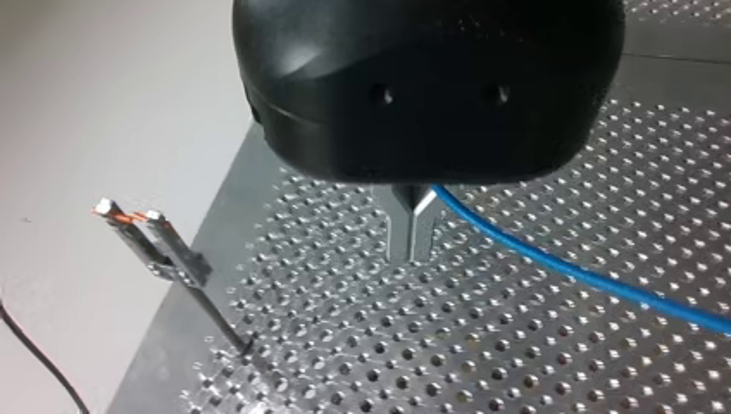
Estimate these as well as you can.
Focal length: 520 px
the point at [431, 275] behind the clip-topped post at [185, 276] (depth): 12 centimetres
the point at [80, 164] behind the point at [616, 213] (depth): 10 centimetres
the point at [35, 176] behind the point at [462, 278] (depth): 11 centimetres
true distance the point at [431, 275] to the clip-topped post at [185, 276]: 18 centimetres
